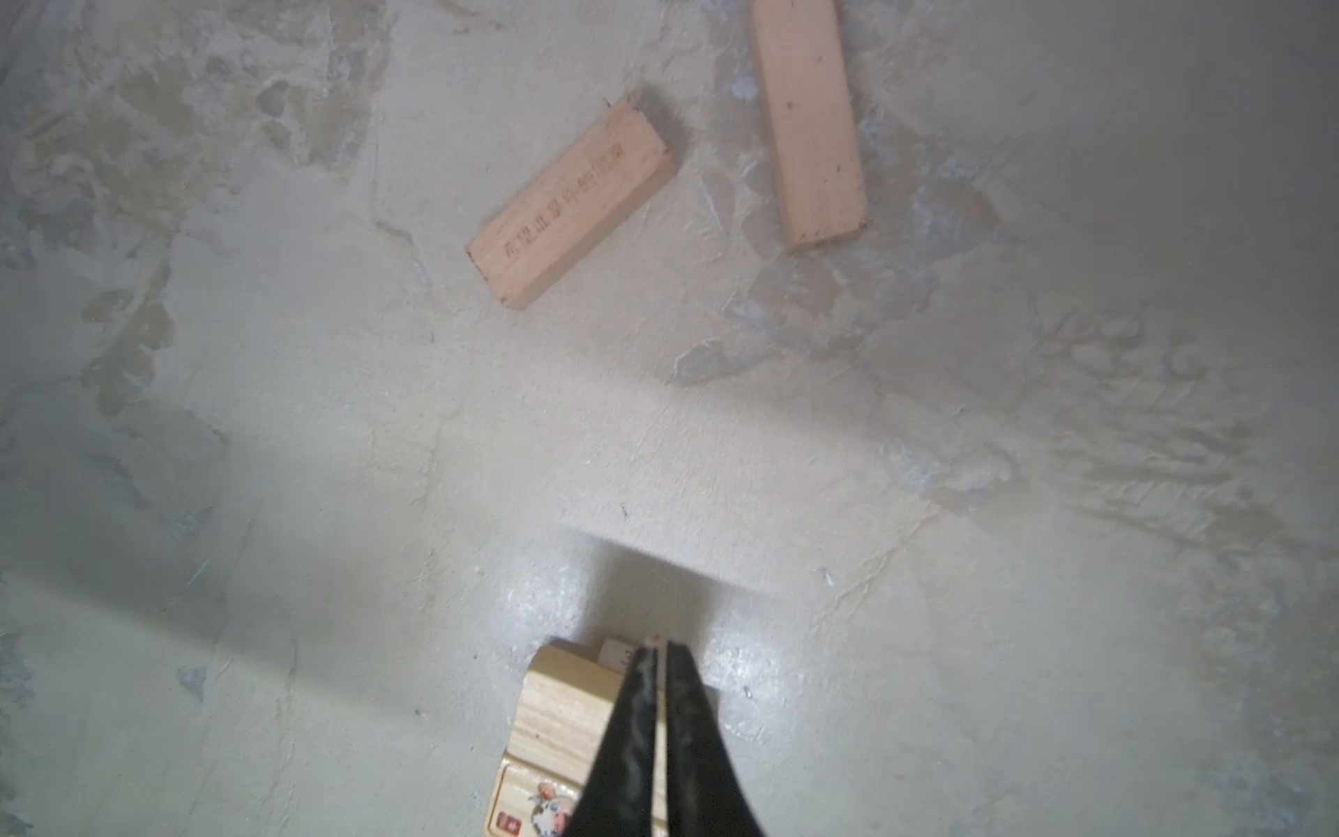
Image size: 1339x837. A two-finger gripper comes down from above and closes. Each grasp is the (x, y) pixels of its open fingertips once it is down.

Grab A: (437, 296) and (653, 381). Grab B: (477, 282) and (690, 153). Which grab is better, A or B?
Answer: B

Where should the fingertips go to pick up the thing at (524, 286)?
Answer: [[536, 158], [614, 271]]

